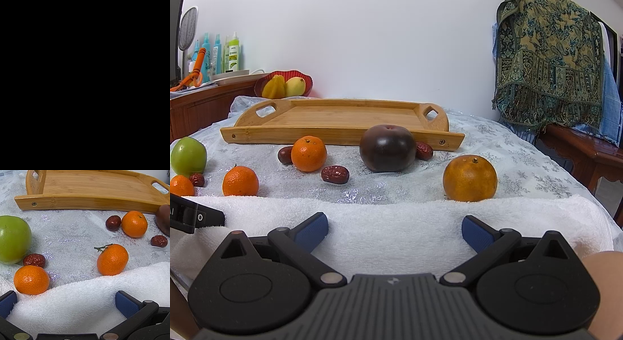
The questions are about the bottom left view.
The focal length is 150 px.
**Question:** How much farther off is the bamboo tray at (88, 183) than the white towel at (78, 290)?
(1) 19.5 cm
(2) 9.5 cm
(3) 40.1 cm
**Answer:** (1)

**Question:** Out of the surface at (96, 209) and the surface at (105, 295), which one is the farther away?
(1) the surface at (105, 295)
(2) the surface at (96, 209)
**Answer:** (2)

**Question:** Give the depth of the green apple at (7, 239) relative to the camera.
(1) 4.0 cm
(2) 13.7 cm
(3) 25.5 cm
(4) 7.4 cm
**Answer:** (2)

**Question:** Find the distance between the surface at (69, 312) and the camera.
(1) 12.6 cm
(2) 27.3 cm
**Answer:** (1)

